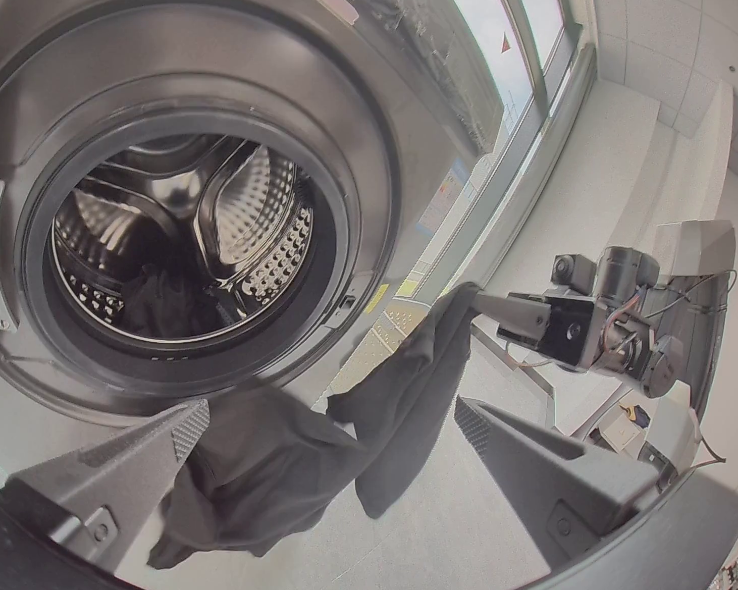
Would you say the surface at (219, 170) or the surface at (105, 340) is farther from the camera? Probably the surface at (219, 170).
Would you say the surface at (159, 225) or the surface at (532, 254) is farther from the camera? Probably the surface at (532, 254).
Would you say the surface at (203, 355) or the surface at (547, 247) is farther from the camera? Probably the surface at (547, 247).
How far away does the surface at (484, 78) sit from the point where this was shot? Roughly 0.257 meters.
